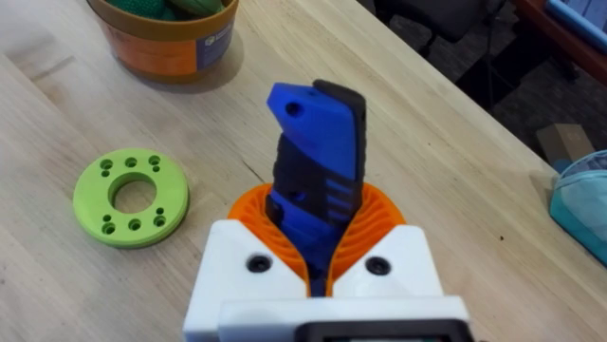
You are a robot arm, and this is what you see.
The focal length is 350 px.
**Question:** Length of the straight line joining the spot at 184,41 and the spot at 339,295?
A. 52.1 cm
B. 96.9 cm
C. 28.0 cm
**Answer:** C. 28.0 cm

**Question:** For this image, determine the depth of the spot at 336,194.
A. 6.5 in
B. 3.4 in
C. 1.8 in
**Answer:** A. 6.5 in

